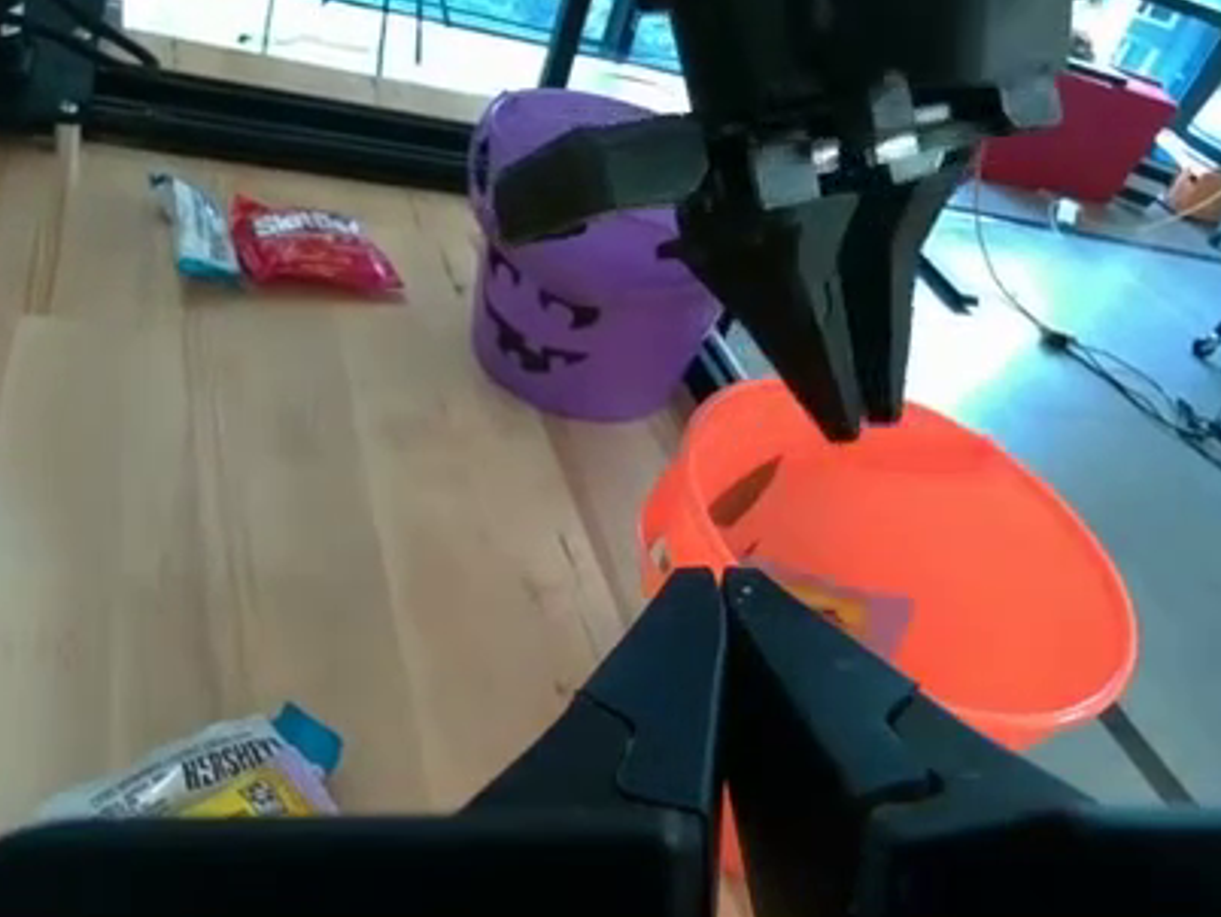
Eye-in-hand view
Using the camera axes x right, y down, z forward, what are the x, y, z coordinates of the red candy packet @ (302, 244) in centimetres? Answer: (-17.0, -10.0, 50.2)
